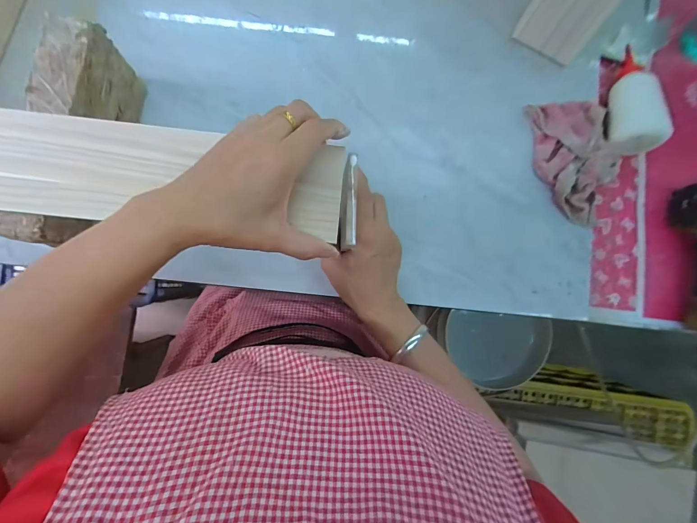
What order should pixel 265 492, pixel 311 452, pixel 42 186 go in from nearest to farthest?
1. pixel 265 492
2. pixel 311 452
3. pixel 42 186

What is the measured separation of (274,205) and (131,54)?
339 mm

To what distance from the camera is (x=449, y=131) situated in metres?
0.43

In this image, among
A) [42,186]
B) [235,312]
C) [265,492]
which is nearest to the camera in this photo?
[265,492]

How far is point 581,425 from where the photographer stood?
71.7cm

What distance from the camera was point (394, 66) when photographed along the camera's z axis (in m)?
0.42

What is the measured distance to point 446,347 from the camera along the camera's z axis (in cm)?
73.9

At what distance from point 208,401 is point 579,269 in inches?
18.43

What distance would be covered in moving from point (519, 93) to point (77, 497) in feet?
1.84

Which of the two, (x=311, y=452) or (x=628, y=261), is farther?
(x=628, y=261)

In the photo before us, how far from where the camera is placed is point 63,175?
29.0 cm

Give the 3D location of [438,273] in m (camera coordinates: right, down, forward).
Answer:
(0.116, 0.015, 0.420)

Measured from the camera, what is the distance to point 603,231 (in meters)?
0.46

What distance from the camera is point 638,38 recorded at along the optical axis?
0.48 meters

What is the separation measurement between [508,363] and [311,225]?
27.97 inches

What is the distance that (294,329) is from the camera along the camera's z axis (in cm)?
38.9

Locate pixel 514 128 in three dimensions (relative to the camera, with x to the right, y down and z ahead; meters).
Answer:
(0.217, -0.174, 0.429)

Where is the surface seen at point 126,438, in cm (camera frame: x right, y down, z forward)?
(-11.3, 9.0, 16.6)

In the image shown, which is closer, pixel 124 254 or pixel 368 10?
pixel 124 254

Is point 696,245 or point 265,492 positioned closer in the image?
point 265,492

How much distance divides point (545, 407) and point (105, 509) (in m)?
0.94

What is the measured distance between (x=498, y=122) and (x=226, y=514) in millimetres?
478

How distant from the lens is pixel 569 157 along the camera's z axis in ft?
1.39
